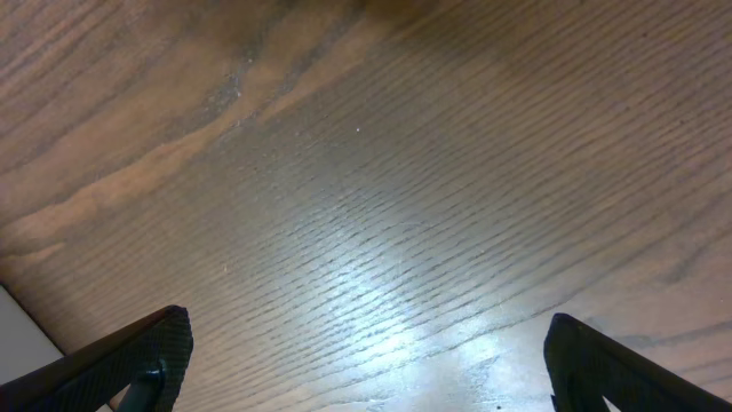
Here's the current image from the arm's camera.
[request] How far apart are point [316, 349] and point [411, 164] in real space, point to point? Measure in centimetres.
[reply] About 12.5 centimetres.
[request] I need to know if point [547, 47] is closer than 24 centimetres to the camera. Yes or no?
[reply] Yes.
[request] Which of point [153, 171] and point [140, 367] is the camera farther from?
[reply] Point [153, 171].
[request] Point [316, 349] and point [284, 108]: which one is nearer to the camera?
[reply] Point [284, 108].
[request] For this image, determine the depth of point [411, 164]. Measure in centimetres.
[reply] About 18.6 centimetres.
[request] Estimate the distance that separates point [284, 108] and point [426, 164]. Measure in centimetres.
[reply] About 7.5 centimetres.
